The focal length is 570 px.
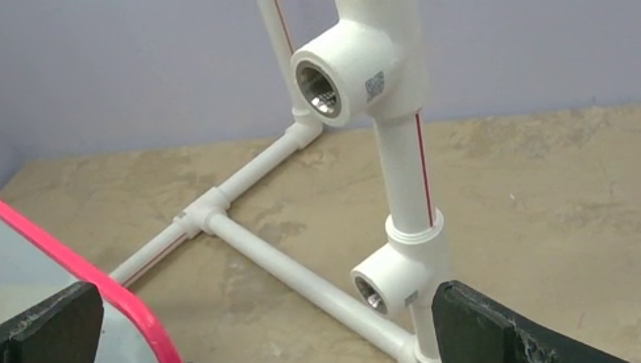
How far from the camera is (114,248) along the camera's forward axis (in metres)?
0.717

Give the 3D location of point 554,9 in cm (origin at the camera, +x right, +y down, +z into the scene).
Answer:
(23.7, -17.3, 61.9)

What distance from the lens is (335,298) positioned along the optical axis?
0.522 m

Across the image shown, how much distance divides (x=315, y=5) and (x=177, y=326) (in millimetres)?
395

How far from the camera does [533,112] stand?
68.9 centimetres

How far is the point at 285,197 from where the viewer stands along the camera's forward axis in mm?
695

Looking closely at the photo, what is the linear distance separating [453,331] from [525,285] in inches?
15.83

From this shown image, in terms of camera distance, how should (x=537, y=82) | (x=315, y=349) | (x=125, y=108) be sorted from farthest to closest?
(x=125, y=108)
(x=537, y=82)
(x=315, y=349)

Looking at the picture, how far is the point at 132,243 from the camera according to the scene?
71.6 cm

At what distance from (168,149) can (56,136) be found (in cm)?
23.0

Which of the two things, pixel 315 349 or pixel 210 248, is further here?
pixel 210 248

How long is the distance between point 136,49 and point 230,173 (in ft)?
0.711

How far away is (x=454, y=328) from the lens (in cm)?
13.3

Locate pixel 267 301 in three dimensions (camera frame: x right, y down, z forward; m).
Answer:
(-0.055, 0.122, 0.573)

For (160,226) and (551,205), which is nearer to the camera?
(551,205)

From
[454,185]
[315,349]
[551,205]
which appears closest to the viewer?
[315,349]

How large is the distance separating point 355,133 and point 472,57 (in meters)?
0.170

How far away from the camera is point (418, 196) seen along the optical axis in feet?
1.035

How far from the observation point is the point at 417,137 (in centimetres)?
29.7

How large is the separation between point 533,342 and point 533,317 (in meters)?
0.411

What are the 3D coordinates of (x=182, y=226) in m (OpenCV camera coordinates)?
(-0.165, 0.054, 0.672)

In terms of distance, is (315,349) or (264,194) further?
(264,194)

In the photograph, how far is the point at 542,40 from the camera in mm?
642
